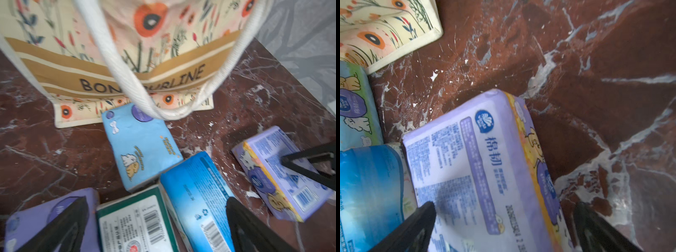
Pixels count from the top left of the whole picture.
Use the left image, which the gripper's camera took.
The lateral and vertical move bringing the gripper in line with the lilac soft pack located at <40, 215> is 0.140 m to the left and 0.078 m down.
The arm brings its fingertips to the white label located at <138, 225> by translating the gripper 0.025 m to the left, 0.100 m down and 0.045 m forward.
The distance separating the deep blue soft pack located at <195, 196> from the fingertips is 0.121 m.
In camera coordinates, the lilac soft pack located at <40, 215> has a depth of 0.168 m.
